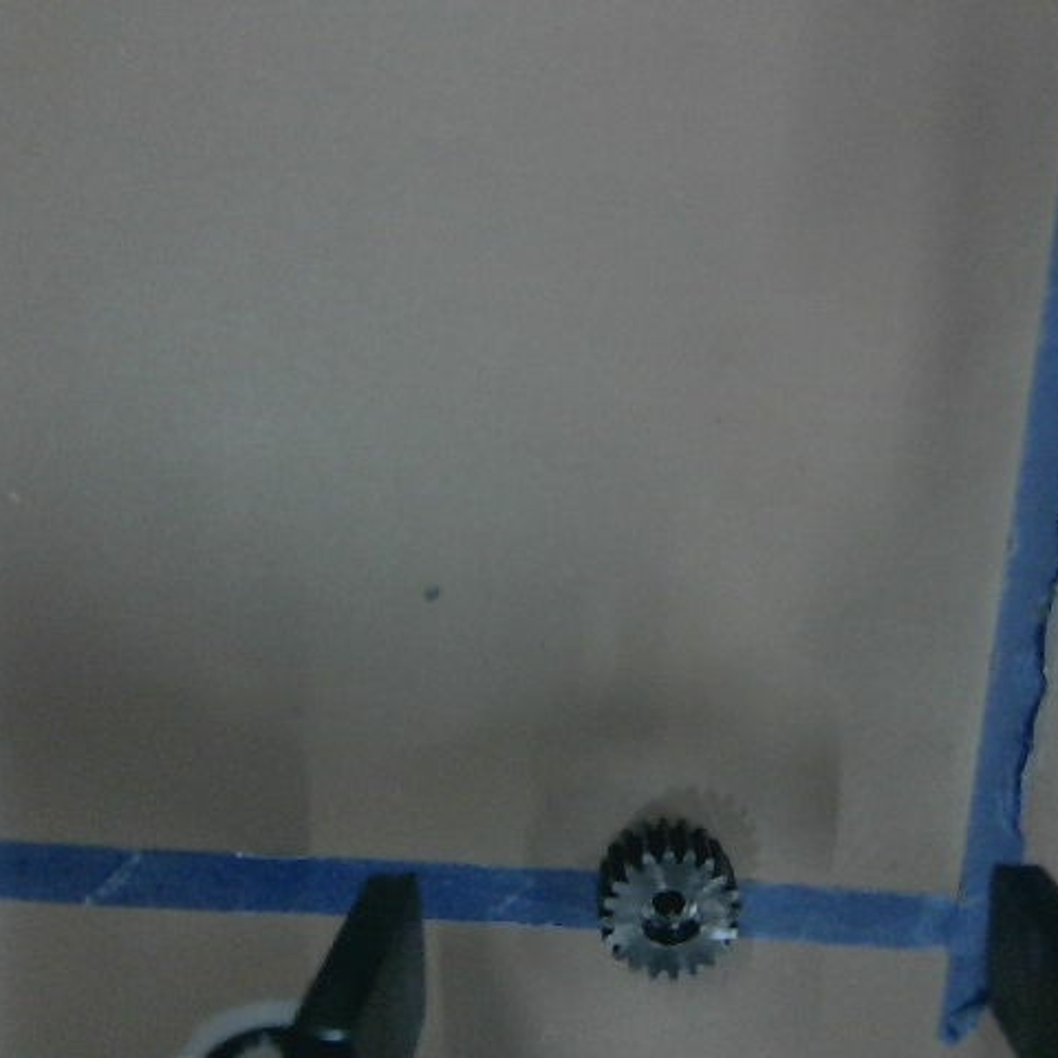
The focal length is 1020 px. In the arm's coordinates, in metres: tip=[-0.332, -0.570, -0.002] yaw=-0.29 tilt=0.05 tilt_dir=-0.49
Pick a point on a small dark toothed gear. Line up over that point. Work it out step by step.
Small dark toothed gear: pixel (671, 904)
Spot straight below the gripper: (699, 894)
Offset right in the image: about -0.005 m
Offset up in the image: about -0.001 m
Image right, in the arm's axes = (cos(yaw), sin(yaw)) = (cos(-0.29), sin(-0.29)) = (0.958, -0.286)
Image up, in the arm's axes = (-sin(yaw), cos(yaw)) = (0.286, 0.958)
Move = offset right * image right + offset up * image up = -0.005 * (0.958, -0.286) + (-0.001) * (0.286, 0.958) = (-0.005, 0.000) m
Goal = tip + move = (-0.332, -0.570) + (-0.005, 0.000) = (-0.337, -0.570) m
Distance to move = sqrt((-0.005)^2 + 0.000^2) = 0.005 m
Lined up to begin with (within 0.02 m)? 0.005 < 0.02, so yes
